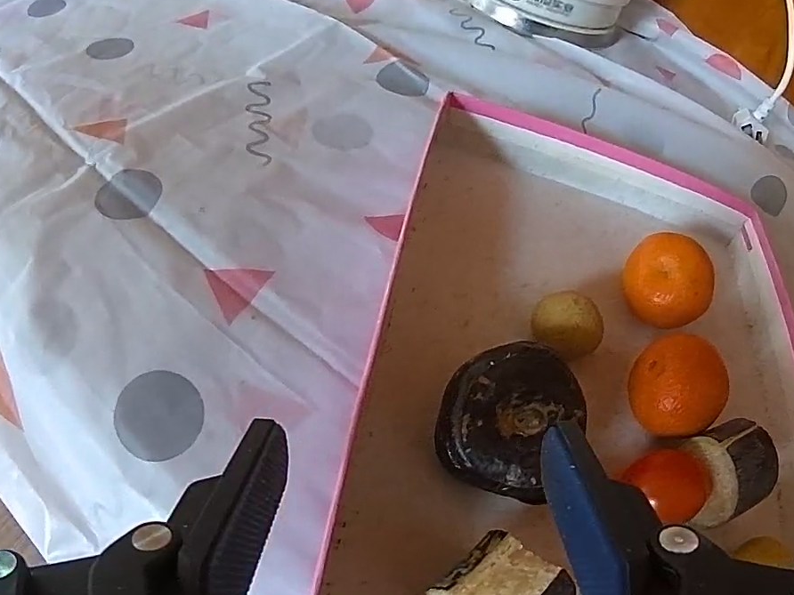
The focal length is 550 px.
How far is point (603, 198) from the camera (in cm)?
27.2
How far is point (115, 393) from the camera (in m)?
0.158
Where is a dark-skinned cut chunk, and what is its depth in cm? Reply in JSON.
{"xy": [738, 468], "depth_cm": 15.0}
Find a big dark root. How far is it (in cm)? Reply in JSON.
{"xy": [506, 419], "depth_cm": 15.6}
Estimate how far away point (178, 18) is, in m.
0.307
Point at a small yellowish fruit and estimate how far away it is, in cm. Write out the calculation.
Location: (566, 324)
Opposite edges: (537, 303), (601, 344)
Span in the image = √((601 − 537)² + (344 − 303)²) = 76 px
Physical span ≈ 2.8 cm
Distance from the camera = focal length × physical span ÷ span in the image = 550 × 2.8 ÷ 76 = 20.3 cm
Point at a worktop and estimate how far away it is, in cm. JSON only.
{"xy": [79, 164], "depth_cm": 21.0}
